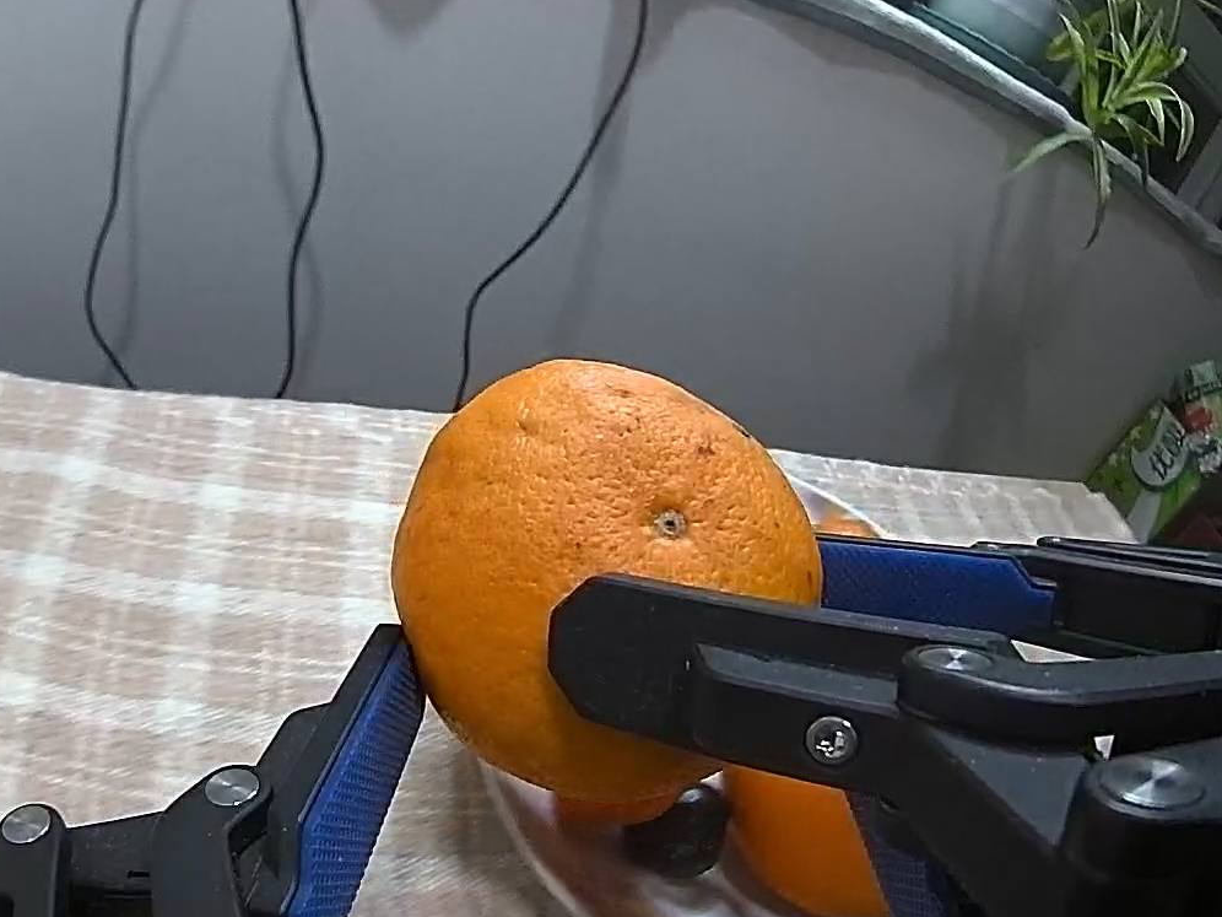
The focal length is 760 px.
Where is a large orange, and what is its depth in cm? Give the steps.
Pixel: (569, 473)
Endpoints: (479, 754), (700, 400)
Size in pixels = √((700 − 479)² + (754 − 400)²) = 417 px
True size ≈ 6.4 cm
Depth = focal length × true size ÷ size in pixels = 760 × 6.4 ÷ 417 = 11.7 cm
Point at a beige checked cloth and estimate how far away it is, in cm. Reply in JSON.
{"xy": [119, 589], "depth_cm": 17.5}
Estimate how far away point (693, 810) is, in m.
0.161
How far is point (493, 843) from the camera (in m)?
0.170
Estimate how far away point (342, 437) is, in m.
0.250
